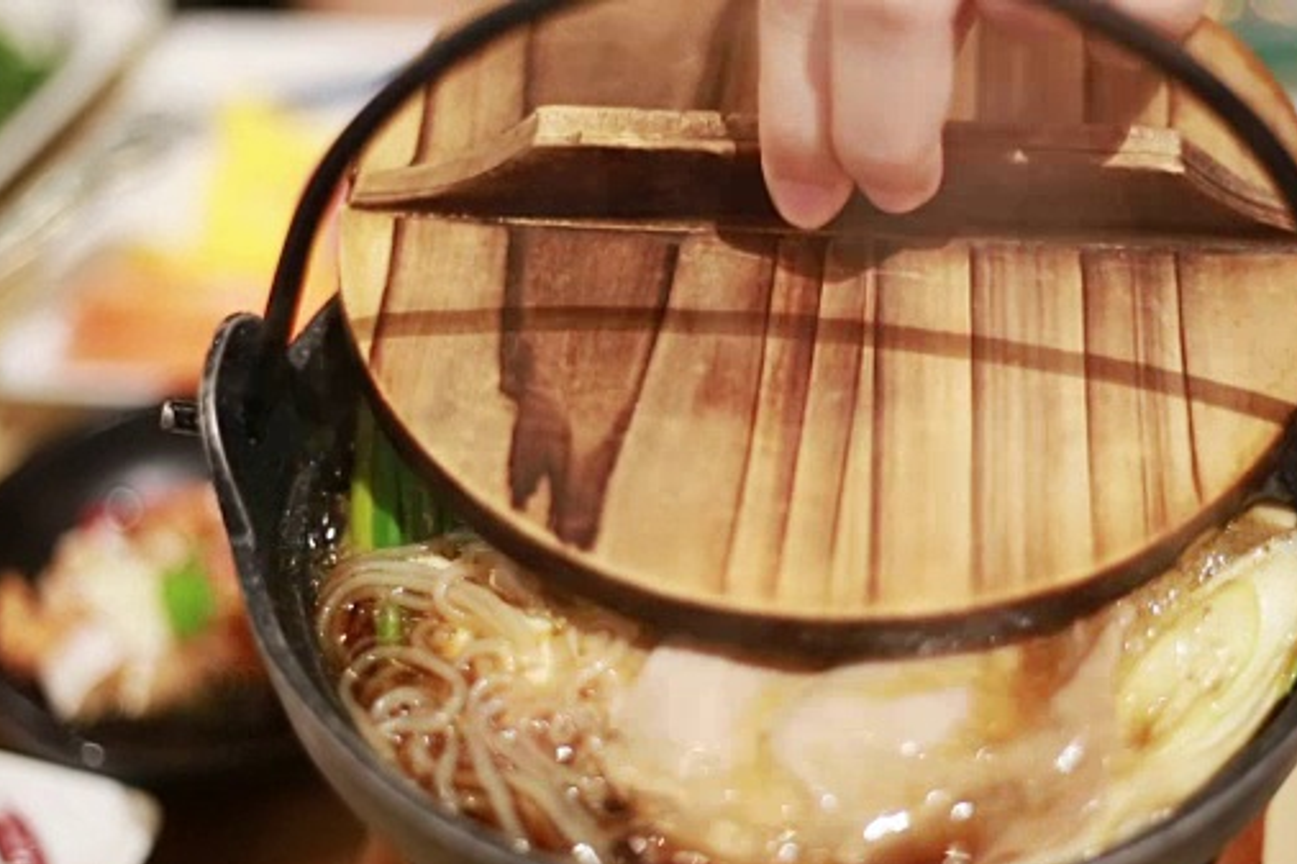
The distance from the camera to the dark bowl seen at [26, 552] is 0.609 meters.
